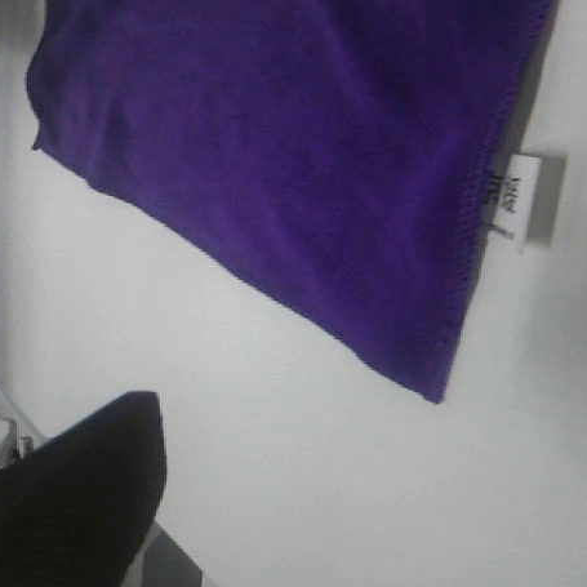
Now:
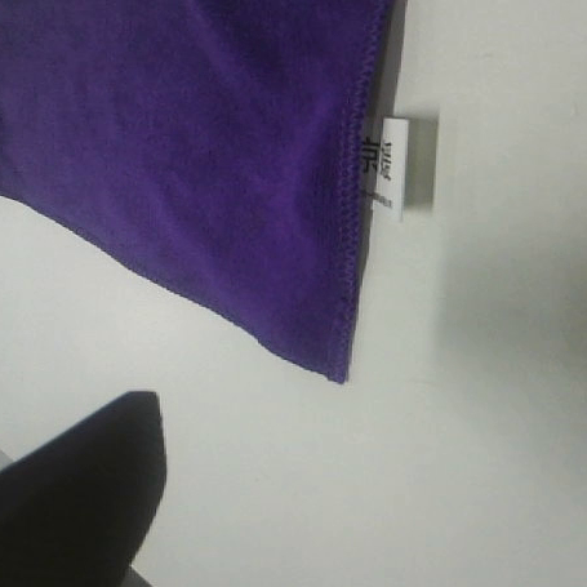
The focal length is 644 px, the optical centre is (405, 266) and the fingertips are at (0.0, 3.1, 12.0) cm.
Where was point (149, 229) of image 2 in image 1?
[259, 240]
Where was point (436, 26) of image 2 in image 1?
[576, 71]
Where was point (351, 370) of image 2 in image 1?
[448, 392]
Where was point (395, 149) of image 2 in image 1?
[523, 184]
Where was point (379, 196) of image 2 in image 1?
[498, 227]
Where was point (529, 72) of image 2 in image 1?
out of view
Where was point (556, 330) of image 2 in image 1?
out of view
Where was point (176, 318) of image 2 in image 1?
[275, 325]
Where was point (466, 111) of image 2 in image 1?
out of view
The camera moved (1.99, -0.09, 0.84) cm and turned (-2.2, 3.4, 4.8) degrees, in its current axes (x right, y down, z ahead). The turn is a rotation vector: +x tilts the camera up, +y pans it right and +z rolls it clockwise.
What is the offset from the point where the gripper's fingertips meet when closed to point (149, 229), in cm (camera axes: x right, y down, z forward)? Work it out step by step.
Match in image 1: (259, 240)
Lens distortion: small
Corrected for the turn = (259, 240) rotated by (2.2, -3.4, -4.8) degrees = (215, 229)
Parallax in x = 215 − 149 = 66 px
Pixels from centre = 215 − 405 = -190 px
Depth = (focal length × move right − pixels from centre × move ahead) / parallax = (644 × 1.99 − (-190) × 0.84) / 66 = (1281.56 − (-159.6)) / 66 = 1441.16 / 66 = 21.8 cm
Right of the camera = (x − centre x) × depth / focal length = (149 − 405) × 21.8 / 644 = -8.7 cm
Down from the camera = (y − centre y) × depth / focal length = (229 − 266) × 21.8 / 644 = -1.3 cm
Offset = (right, down, depth) − fingertips = (-8.7, -1.3, 21.8) − (0.0, 3.1, 12.0) = (-8.7, -4.4, 9.8) cm
Would closing now pinch that exact spot? no
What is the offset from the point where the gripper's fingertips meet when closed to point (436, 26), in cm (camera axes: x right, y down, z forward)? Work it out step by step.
Match in image 1: (576, 71)
Lens distortion: small
Corrected for the turn = (576, 71) rotated by (2.2, -3.4, -4.8) degrees = (520, 34)
Parallax in x = 520 − 436 = 84 px
Pixels from centre = 520 − 405 = 115 px
Depth = (focal length × move right − pixels from centre × move ahead) / parallax = (644 × 1.99 − 115 × 0.84) / 84 = (1281.56 − 96.6) / 84 = 1184.96 / 84 = 14.1 cm
Right of the camera = (x − centre x) × depth / focal length = (436 − 405) × 14.1 / 644 = 0.7 cm
Down from the camera = (y − centre y) × depth / focal length = (26 − 266) × 14.1 / 644 = -5.3 cm
Offset = (right, down, depth) − fingertips = (0.7, -5.3, 14.1) − (0.0, 3.1, 12.0) = (0.7, -8.4, 2.1) cm
Would closing now pinch that exact spot? no
